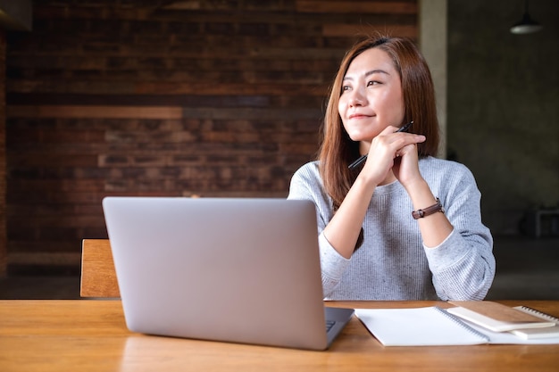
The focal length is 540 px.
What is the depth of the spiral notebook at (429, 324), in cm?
100.0
